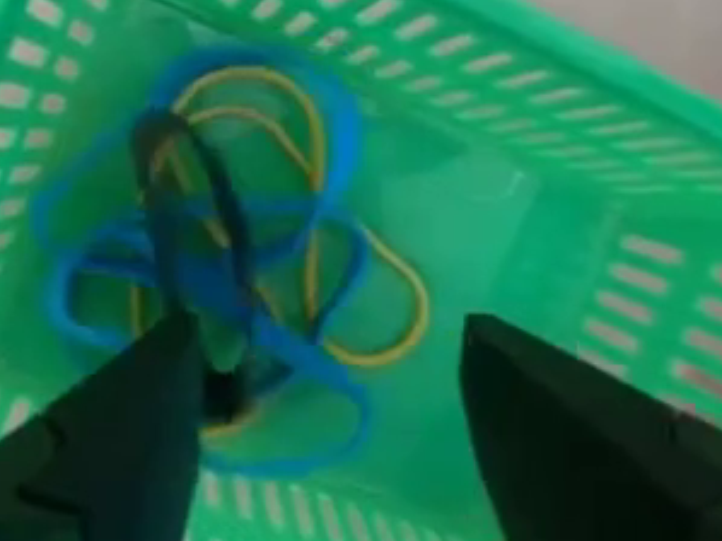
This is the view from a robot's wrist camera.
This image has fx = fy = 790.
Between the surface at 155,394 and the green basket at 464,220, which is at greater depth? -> Depth comparison of the surface at 155,394 and the green basket at 464,220: the farther is the green basket at 464,220.
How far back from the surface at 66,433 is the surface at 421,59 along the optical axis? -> How much farther the surface at 421,59 is than the surface at 66,433 from the camera: 7.9 cm.
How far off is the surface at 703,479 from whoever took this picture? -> The camera is separated from the surface at 703,479 by 6.8 cm.
